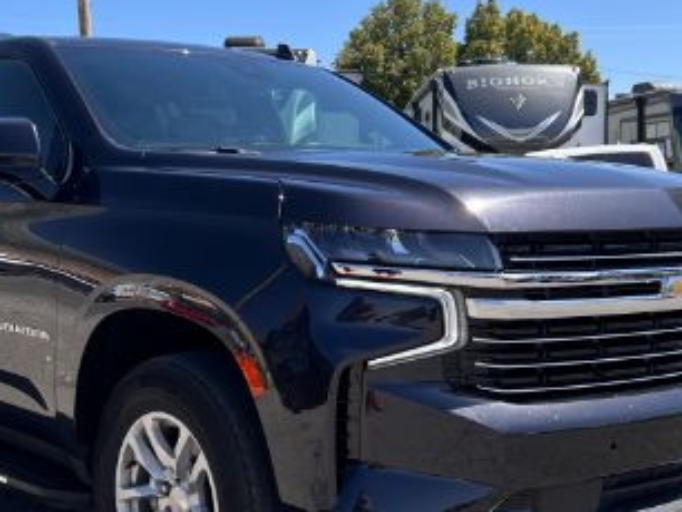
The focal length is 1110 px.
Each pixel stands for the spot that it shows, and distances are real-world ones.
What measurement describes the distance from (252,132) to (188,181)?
2.89ft

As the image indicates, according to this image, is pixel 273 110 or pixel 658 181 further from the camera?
pixel 273 110

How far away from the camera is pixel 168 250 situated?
3232 millimetres

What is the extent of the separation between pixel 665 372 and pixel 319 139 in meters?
1.64

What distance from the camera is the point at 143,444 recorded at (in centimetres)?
335

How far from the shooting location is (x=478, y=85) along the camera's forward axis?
56.4 feet

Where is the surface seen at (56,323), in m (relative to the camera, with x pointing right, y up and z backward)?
(-0.95, -0.23, -3.64)

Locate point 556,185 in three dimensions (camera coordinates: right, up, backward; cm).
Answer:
(59, 19, -311)

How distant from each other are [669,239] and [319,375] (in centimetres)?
114

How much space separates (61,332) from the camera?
362 cm

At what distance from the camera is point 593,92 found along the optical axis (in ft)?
63.0

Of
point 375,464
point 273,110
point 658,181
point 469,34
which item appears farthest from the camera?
point 469,34

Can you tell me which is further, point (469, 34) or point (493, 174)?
point (469, 34)

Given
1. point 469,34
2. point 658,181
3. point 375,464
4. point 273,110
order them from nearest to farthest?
point 375,464, point 658,181, point 273,110, point 469,34

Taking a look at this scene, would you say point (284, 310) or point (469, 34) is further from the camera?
point (469, 34)

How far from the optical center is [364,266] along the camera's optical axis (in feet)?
9.28

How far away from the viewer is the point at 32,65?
4.08 metres

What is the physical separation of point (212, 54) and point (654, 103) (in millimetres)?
18023

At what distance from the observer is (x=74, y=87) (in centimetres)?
390

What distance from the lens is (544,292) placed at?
2903mm

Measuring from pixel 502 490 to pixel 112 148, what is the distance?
5.64ft

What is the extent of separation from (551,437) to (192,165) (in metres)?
1.38

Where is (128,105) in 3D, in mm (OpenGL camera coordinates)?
(-767, 542, -3952)
